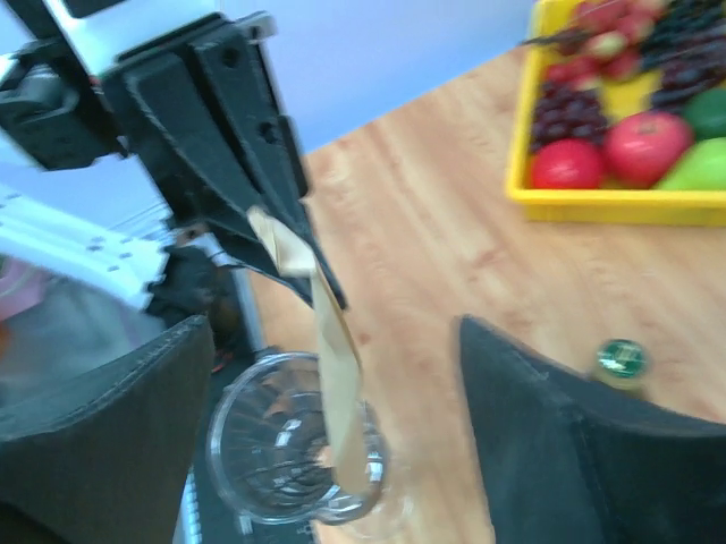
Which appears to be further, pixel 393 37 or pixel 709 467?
pixel 393 37

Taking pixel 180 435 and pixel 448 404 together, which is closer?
pixel 180 435

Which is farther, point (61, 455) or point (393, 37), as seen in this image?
point (393, 37)

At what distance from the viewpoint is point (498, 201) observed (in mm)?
612

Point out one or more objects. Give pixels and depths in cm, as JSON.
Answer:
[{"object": "filter", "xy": [336, 375], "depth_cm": 14.7}, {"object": "dripper", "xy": [290, 455], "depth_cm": 33.5}]

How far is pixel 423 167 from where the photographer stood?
68.2cm

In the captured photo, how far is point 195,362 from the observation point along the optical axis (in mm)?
129

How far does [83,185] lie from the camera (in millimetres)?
736

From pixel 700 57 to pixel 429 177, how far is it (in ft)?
1.09

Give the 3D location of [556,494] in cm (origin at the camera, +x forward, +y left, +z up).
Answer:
(8.2, -3.2, -3.7)

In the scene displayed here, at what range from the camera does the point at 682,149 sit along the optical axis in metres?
0.51

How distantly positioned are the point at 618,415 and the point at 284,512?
261 mm

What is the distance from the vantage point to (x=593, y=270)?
1.732 feet

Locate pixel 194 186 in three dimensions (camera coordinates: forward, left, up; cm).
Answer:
(22.2, 7.9, 4.0)

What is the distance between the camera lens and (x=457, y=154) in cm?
67.6

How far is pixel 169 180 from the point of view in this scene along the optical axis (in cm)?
22.7

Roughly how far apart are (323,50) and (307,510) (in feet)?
2.08

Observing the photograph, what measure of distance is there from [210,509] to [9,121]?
0.41 m
